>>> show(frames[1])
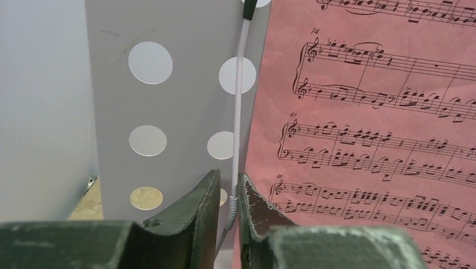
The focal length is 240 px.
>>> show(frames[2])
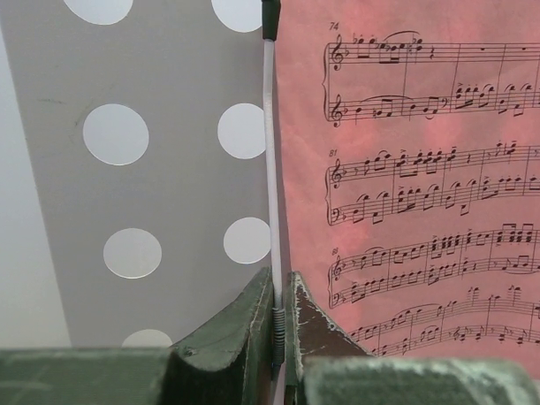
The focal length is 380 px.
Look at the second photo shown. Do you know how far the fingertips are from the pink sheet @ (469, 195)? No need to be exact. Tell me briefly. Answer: My estimate: 0.10 meters.
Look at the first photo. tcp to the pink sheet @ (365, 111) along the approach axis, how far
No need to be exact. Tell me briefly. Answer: 0.03 meters from the fingertips.
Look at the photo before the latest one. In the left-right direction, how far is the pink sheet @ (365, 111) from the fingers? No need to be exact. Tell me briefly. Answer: Something like 0.08 meters right.
